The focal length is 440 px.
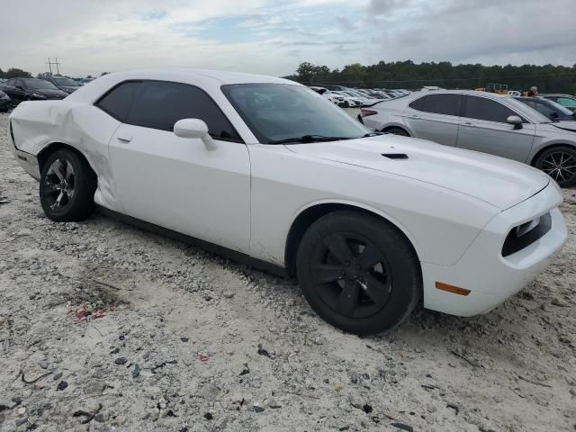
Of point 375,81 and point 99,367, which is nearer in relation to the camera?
point 99,367

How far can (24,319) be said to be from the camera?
2.70 meters

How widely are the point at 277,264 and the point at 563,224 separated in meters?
1.88

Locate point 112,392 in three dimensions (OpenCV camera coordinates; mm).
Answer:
(-850, 855, 2135)

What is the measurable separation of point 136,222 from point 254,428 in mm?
2302

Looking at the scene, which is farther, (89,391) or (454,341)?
(454,341)

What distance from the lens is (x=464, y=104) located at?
25.1 ft

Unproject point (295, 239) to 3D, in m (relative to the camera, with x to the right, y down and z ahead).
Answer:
(0.05, 0.15, 2.84)

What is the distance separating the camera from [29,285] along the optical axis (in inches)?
123

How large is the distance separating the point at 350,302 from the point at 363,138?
138 cm

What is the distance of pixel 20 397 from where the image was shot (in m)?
2.07

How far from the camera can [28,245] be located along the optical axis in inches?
150

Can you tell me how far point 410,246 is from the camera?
239 centimetres

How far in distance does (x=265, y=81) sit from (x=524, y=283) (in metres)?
2.46

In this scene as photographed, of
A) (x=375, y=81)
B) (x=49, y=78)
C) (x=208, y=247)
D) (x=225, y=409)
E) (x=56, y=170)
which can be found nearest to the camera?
(x=225, y=409)

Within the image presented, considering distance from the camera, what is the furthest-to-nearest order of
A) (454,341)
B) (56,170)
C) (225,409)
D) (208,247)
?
1. (56,170)
2. (208,247)
3. (454,341)
4. (225,409)

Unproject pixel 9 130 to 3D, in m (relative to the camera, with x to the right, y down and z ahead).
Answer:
(-2.98, -0.92, 4.72)

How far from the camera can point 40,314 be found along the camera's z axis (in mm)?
2760

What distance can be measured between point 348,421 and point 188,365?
0.88 meters

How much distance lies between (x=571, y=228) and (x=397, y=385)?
3.79m

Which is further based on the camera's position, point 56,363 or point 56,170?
point 56,170

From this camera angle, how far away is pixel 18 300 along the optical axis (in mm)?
2916

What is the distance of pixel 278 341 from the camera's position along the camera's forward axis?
8.55 ft
